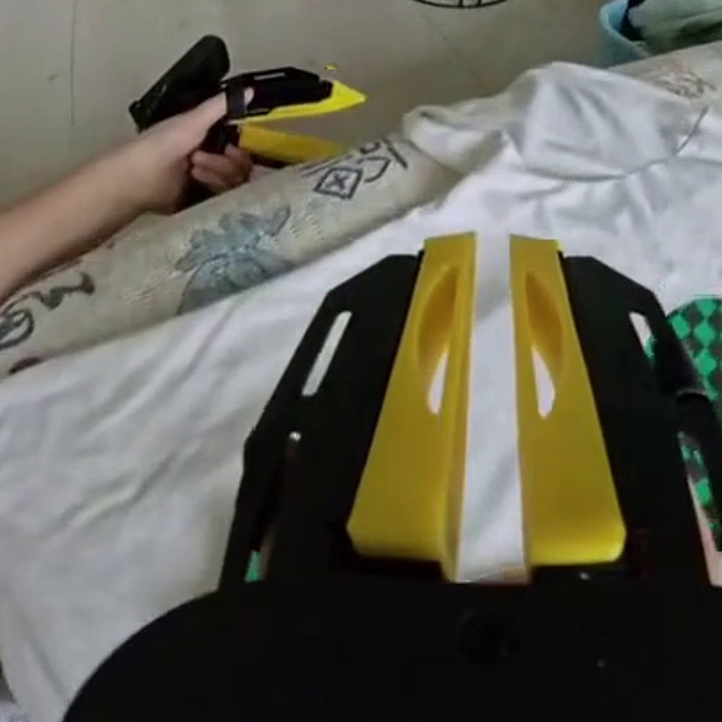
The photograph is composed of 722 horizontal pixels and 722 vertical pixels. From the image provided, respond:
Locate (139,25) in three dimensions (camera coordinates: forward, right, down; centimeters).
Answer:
(119.3, -70.8, -90.0)

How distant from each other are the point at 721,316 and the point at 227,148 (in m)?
0.392

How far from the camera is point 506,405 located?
0.282 metres

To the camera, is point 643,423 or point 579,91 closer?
point 643,423

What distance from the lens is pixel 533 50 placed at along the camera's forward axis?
102.6 cm

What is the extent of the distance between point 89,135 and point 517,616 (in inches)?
52.85

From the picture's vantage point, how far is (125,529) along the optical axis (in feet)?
0.914

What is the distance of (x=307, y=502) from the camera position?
7.2 centimetres

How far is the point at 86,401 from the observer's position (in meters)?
0.299

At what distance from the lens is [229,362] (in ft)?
1.000

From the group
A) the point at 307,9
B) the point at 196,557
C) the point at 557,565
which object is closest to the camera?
the point at 557,565

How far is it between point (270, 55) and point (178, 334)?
1.078m

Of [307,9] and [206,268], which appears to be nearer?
[206,268]

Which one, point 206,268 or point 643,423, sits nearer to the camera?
point 643,423

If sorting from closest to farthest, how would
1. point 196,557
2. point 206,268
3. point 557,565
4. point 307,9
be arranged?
point 557,565 → point 196,557 → point 206,268 → point 307,9

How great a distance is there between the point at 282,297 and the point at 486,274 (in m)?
0.130

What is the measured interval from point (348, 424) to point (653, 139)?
0.408m

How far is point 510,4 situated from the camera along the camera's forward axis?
3.592ft

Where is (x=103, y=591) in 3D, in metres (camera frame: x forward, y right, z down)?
(0.269, -0.154, 0.137)

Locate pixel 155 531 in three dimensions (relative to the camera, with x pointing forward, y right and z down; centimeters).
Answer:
(27.7, -12.0, 9.9)

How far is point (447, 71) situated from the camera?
1020 millimetres

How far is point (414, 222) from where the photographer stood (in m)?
0.325

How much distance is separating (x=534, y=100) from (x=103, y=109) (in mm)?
1156
